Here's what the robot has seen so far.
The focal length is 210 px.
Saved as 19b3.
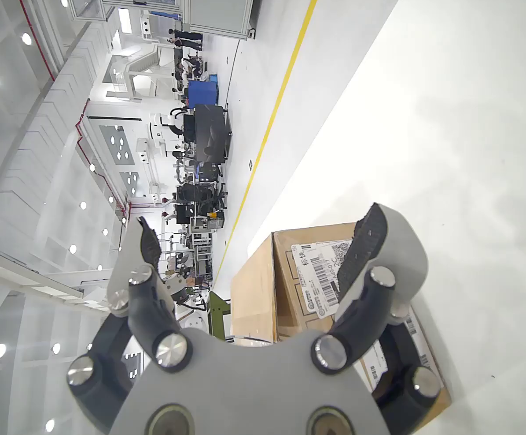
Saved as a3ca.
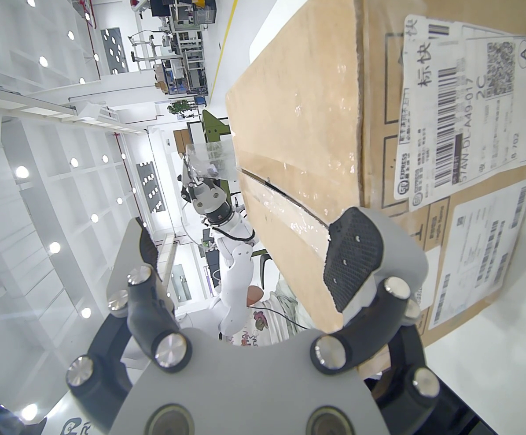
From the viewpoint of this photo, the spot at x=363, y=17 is six centimetres away.
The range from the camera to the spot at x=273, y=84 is fourteen centimetres.
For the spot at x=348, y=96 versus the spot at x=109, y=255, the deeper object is the spot at x=109, y=255.
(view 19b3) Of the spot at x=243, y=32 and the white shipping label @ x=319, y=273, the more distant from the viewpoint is the spot at x=243, y=32.
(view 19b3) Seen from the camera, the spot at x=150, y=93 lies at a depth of five hundred fifty-three centimetres.
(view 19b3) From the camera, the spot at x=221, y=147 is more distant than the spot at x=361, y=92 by three hundred fifty-four centimetres.
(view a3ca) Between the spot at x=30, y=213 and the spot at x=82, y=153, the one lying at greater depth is the spot at x=82, y=153.
